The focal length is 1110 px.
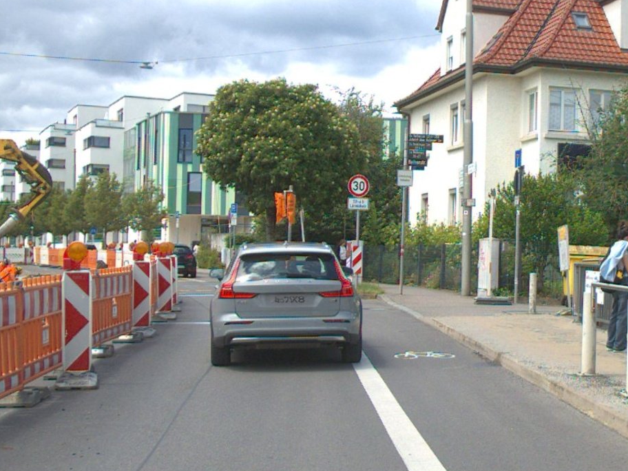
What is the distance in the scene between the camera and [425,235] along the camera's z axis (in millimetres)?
38535

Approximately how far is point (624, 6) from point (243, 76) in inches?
571

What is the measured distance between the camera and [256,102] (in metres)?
41.2

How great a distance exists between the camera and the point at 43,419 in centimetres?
980

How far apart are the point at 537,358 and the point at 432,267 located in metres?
21.5

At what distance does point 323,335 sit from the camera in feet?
41.8

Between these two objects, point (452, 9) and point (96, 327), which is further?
point (452, 9)

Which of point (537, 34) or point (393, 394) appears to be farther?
point (537, 34)

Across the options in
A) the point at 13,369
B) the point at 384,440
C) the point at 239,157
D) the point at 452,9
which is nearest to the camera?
the point at 384,440

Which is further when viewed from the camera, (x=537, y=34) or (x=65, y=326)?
(x=537, y=34)

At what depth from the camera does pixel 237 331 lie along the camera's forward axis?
12.8 m

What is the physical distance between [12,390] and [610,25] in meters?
33.1

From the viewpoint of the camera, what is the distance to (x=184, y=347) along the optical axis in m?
16.0

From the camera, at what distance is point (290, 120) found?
133 ft

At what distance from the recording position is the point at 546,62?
37.0 m

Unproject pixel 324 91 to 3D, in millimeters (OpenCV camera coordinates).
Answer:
(440, -5235, 42860)

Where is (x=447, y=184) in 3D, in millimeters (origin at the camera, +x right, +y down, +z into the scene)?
(5243, -1898, 43326)

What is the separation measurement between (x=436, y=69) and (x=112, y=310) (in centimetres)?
3369

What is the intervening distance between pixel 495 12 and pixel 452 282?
13.7 metres

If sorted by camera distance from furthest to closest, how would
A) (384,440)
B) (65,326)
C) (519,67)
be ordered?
(519,67), (65,326), (384,440)

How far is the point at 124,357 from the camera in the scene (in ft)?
48.2

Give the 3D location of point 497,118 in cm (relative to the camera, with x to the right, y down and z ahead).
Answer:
(649, -395, 3905)

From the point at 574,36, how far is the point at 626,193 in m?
12.3
